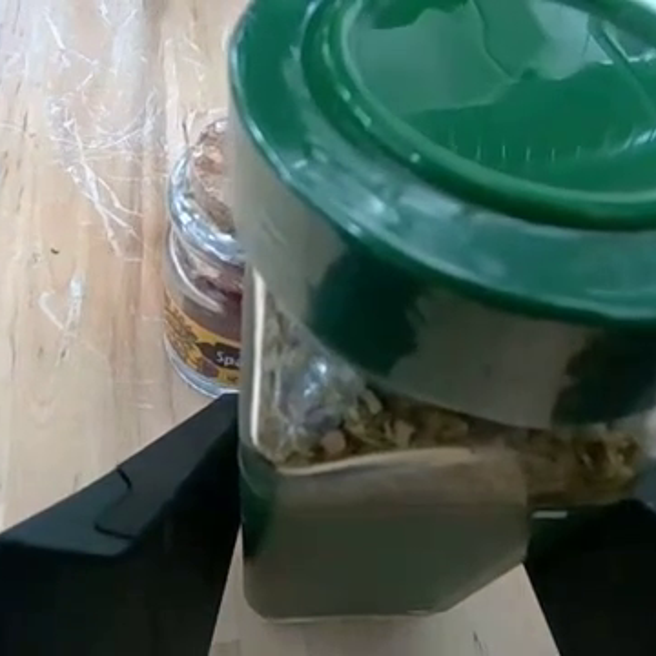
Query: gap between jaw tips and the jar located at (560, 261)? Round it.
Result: 7 cm.
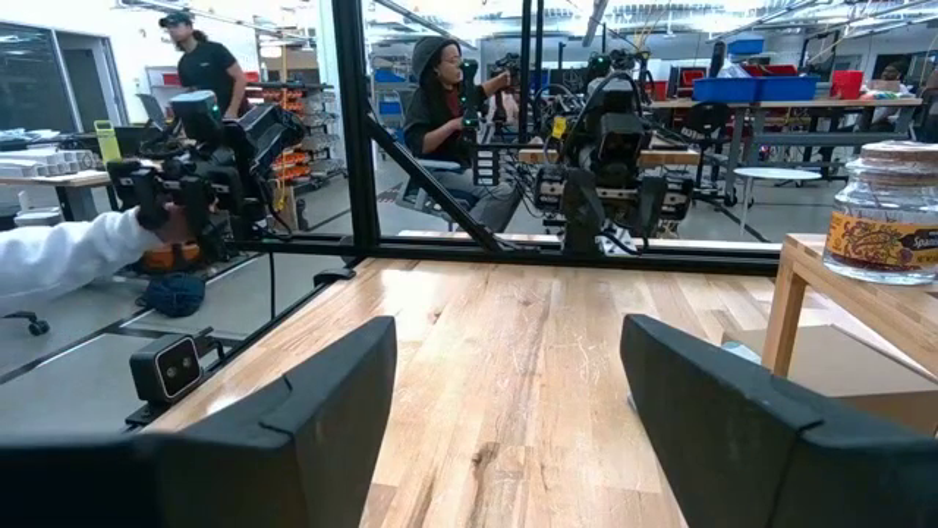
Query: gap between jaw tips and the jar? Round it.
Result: 21 cm.
